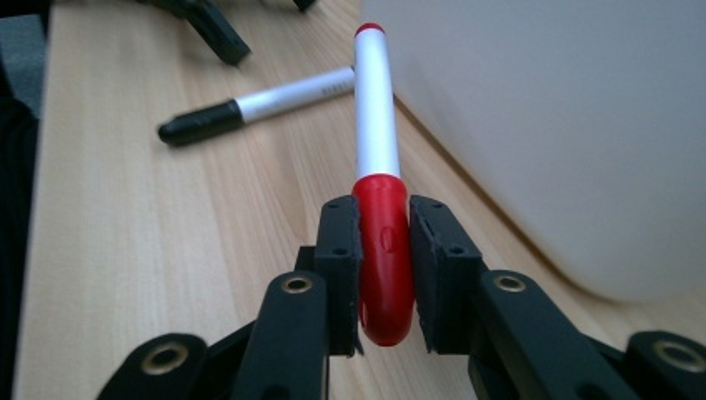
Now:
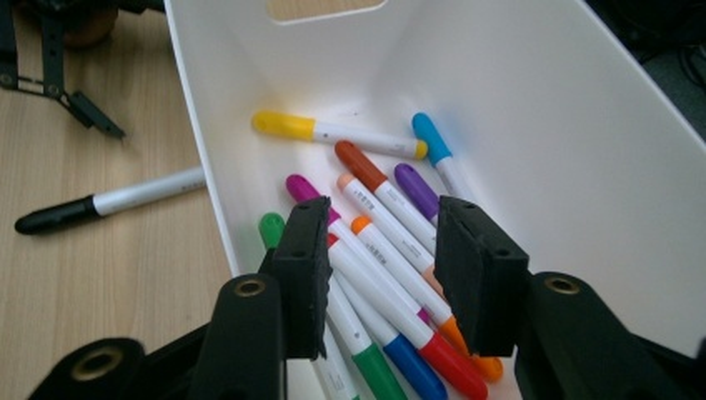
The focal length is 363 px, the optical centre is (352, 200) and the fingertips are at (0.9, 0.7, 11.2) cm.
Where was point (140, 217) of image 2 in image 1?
[280, 126]
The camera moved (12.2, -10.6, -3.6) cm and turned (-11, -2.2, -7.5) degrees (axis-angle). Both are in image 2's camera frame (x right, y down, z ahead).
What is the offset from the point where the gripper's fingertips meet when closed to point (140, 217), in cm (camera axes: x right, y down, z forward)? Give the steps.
In image 1: (280, 126)
Lens distortion: small
With the camera's turn undone = (280, 126) rotated by (11, 2.2, 7.5) degrees = (306, 42)
Disparity in y = 42 - 217 = -175 px
Pixels from centre = 42 - 200 = -158 px
Depth = (focal length * move down - pixels from centre * move ahead) / disparity = (363 * (-10.6) - (-158) * (-3.6)) / (-175) = (-3847.8 - 568.8) / (-175) = -4416.6 / (-175) = 25.2 cm
Right of the camera = (x - centre x) * depth / focal length = (140 - 352) * 25.2 / 363 = -14.7 cm
Down from the camera = (y - centre y) * depth / focal length = (217 - 200) * 25.2 / 363 = 1.2 cm
Offset = (right, down, depth) - fingertips = (-14.7, 1.2, 25.2) - (0.9, 0.7, 11.2) = (-15.6, 0.5, 14.0) cm
Between the fingers? no
